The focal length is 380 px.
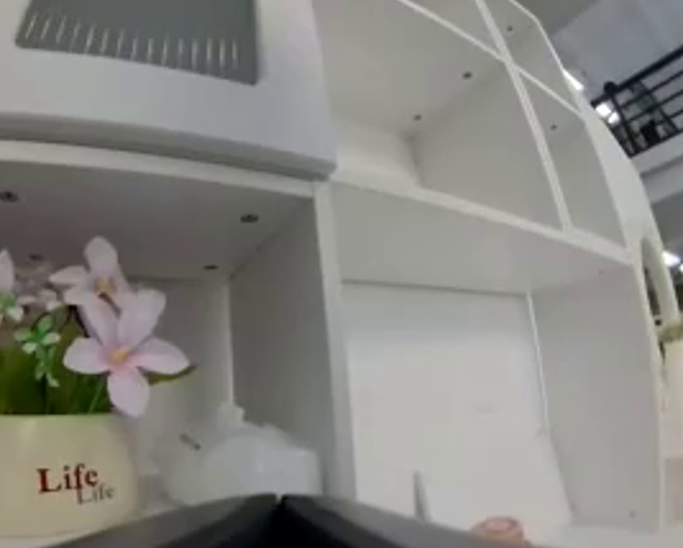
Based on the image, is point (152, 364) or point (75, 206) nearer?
point (152, 364)

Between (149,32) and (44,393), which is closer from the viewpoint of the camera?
(44,393)

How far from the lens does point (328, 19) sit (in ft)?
1.622

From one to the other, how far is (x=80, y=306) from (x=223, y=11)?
0.873 feet

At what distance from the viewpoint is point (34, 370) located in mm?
188

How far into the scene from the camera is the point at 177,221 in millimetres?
291

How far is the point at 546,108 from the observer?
2.403ft

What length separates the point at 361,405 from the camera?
54.2 cm

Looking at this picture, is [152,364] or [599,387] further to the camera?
[599,387]

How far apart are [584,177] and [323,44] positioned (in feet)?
1.957

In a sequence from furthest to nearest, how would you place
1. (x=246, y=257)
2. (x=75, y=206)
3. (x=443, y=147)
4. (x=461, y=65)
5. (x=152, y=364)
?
(x=443, y=147), (x=461, y=65), (x=246, y=257), (x=75, y=206), (x=152, y=364)

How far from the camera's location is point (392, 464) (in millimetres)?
542

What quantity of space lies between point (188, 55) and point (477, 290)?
65.0 cm

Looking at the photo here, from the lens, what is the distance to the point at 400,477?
54.4cm

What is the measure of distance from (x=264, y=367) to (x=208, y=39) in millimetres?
286

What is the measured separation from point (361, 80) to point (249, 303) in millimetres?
441

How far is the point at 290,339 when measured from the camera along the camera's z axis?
310 millimetres

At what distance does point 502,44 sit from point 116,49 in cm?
66.1

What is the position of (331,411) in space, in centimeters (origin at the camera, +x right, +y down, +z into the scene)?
(-0.5, 9.2, 25.0)

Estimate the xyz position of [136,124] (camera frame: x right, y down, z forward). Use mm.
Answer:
(-123, -96, 211)

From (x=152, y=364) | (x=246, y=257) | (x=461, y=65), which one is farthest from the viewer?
(x=461, y=65)

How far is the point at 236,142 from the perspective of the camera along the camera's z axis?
0.813ft

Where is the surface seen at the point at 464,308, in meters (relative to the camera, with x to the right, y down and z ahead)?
(0.230, 0.062, 0.722)
